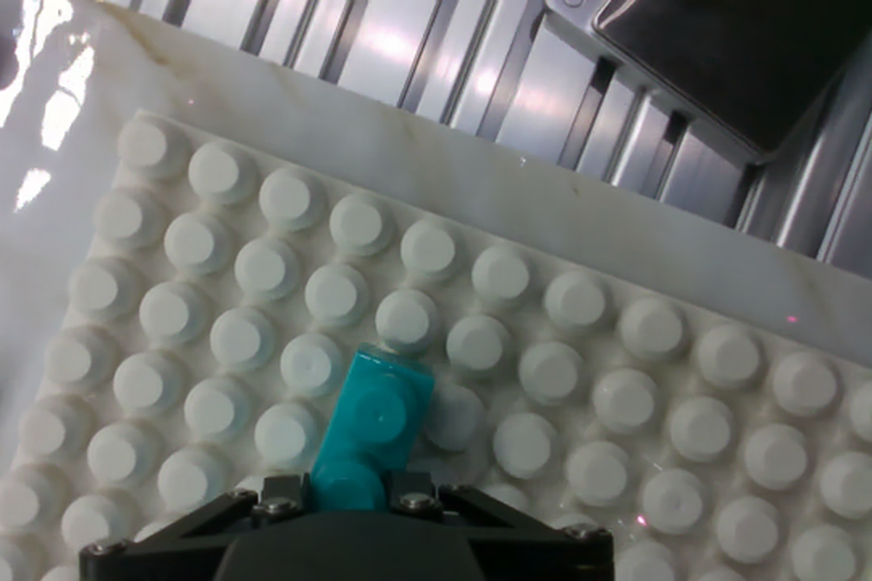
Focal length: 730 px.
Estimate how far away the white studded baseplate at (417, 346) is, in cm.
30.6
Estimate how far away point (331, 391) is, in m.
0.312
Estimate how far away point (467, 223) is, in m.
0.344
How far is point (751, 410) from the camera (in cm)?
30.7
